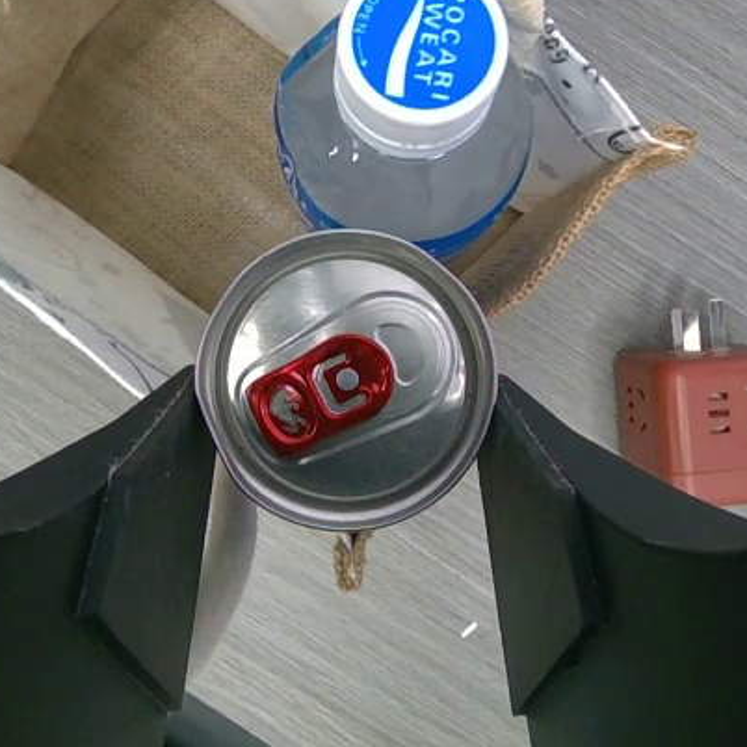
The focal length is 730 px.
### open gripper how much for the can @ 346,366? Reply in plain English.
About 4.9 centimeters across.

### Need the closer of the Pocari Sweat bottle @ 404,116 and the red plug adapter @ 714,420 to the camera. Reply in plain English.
The Pocari Sweat bottle, I think.

